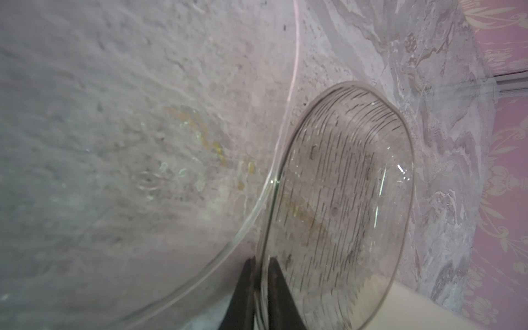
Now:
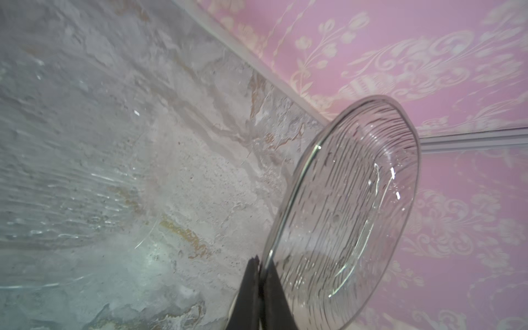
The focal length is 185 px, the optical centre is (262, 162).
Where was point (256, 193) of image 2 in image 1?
[388, 141]
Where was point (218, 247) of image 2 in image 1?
[338, 226]
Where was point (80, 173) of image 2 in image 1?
[107, 71]
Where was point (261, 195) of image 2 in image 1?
[394, 144]
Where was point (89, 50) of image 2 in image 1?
out of view
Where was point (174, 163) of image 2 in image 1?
[279, 70]
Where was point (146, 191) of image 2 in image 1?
[236, 124]
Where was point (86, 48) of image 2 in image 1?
out of view
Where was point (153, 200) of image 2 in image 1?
[248, 144]
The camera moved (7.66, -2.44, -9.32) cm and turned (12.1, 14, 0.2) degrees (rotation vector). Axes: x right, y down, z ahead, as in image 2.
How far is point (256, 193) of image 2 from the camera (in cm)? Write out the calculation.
Same point in image 1: (388, 141)
Lens distortion: small
Corrected for the turn = (388, 141) rotated by (-12.1, -14, -0.2) degrees = (330, 180)
Disparity in x = 330 - 256 = 74 px
Pixels from centre = 330 - 262 = 68 px
Depth = (focal length × move right - pixels from centre × move ahead) / disparity = (185 × 7.66 - 68 × (-9.32)) / 74 = (1417.1 - (-633.76)) / 74 = 2050.86 / 74 = 27.7 cm
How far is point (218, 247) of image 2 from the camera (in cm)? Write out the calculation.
Same point in image 1: (338, 226)
Lens distortion: small
Corrected for the turn = (338, 226) rotated by (-12.1, -14, -0.2) degrees = (294, 267)
Disparity in x = 294 - 218 = 76 px
Pixels from centre = 294 - 262 = 32 px
Depth = (focal length × move right - pixels from centre × move ahead) / disparity = (185 × 7.66 - 32 × (-9.32)) / 76 = (1417.1 - (-298.24)) / 76 = 1715.34 / 76 = 22.6 cm
